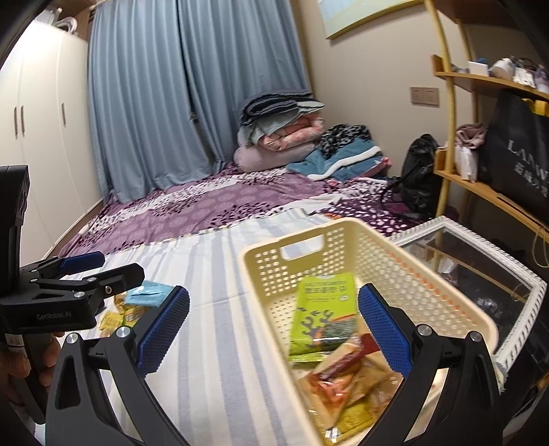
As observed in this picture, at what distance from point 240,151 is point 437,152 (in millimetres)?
1267

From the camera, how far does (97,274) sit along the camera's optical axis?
0.339ft

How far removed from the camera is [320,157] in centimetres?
124.0

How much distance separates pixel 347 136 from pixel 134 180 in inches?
60.65

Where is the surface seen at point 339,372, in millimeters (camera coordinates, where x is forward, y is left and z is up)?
(154, -60, -135)

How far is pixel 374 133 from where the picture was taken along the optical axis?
3.567ft

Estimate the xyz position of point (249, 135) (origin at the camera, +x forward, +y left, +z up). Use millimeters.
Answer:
(1317, 165, 608)

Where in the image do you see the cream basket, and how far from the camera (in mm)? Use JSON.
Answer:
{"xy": [343, 233], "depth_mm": 329}

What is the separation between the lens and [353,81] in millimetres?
1073

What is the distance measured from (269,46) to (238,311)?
6.308 ft

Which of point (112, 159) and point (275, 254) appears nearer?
point (275, 254)

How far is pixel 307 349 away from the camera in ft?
0.694

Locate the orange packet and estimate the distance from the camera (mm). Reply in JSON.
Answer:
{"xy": [326, 384], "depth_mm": 154}

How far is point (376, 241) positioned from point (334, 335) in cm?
14.4

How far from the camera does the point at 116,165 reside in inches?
49.73

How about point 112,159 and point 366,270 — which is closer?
point 366,270

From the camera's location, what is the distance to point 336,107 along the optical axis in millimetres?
1352

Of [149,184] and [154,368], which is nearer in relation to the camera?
[154,368]

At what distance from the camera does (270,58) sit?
1.368 metres
